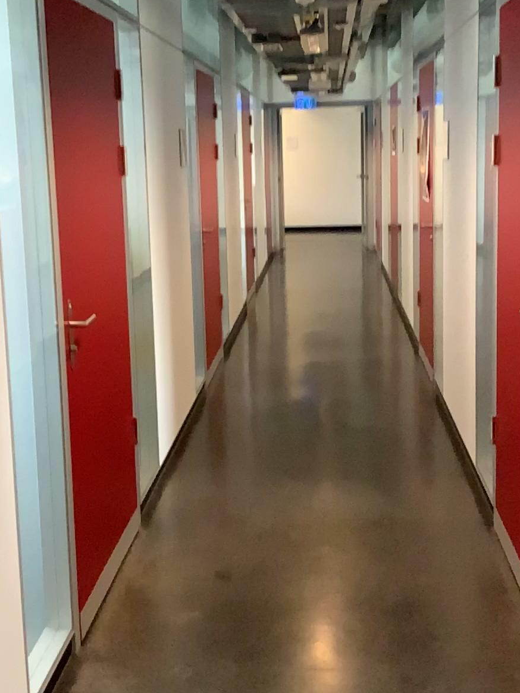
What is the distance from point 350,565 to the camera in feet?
12.2

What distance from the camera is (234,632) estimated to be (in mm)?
3247

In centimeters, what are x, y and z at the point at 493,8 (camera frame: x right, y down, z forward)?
(94, -136, 375)

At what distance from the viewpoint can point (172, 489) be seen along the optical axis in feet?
15.1

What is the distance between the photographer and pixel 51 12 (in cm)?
293

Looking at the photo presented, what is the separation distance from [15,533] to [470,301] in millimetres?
2463

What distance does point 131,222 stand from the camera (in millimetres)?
4016

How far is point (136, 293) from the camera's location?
4077 mm

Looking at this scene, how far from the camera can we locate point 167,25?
4654mm

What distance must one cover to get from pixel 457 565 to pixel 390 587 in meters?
0.32

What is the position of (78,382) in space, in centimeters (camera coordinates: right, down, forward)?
(-60, 12, 314)

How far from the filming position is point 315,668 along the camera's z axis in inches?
119

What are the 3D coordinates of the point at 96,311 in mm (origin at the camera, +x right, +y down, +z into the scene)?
(-576, -125, 3339)

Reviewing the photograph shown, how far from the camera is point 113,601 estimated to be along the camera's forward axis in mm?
3469
